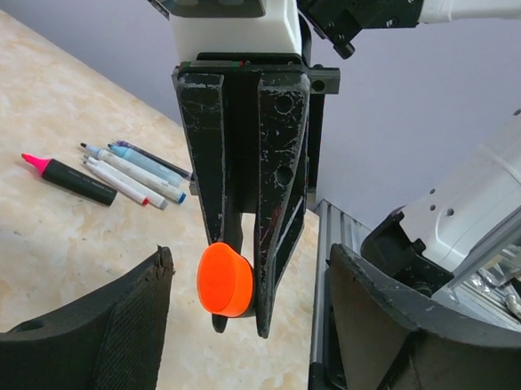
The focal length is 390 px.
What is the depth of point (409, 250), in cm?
38.0
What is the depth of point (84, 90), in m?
0.575
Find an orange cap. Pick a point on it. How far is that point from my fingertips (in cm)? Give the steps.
Where the fingertips would meet: pixel (253, 253), depth ≈ 14.9 cm
Orange cap: pixel (224, 272), depth ≈ 14.2 cm
Ahead = object depth − fingertip depth = 14.2 − 14.9 = -0.7 cm
Right of the fingertips ≈ -1.1 cm
Down from the fingertips ≈ 0.6 cm
Total distance = √(ahead² + right² + down²) = √((-0.7)² + (-1.1)² + 0.6²) = 1.4 cm
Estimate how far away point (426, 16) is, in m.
0.237
